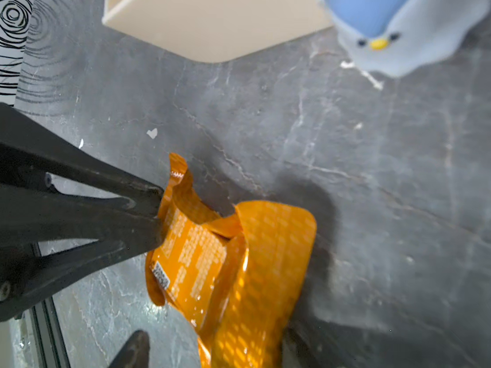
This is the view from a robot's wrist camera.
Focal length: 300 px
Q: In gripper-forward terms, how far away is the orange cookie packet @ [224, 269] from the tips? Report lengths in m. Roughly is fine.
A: The orange cookie packet @ [224, 269]: 0.01 m.
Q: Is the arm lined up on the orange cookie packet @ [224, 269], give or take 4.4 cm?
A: yes
